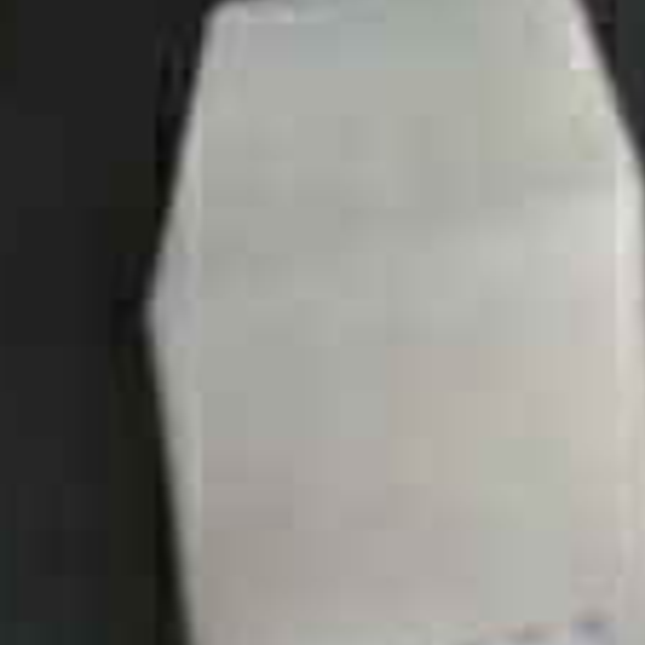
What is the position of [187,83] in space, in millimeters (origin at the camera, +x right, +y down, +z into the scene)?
(-14, -14, 99)

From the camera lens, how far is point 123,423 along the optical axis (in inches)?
4.12

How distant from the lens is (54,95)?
3.91 inches

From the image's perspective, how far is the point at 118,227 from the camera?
0.332 feet

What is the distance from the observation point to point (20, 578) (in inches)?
4.26

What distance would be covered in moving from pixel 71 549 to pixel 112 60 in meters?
0.032

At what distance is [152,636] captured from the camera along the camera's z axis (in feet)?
0.355

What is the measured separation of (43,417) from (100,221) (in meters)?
0.015

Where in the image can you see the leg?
(406,302)

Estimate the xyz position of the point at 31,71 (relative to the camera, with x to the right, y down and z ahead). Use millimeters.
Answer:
(-31, -15, 99)

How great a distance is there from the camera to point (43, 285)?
0.103 meters

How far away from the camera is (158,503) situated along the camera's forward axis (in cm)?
10.6

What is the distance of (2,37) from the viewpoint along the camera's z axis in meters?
0.099
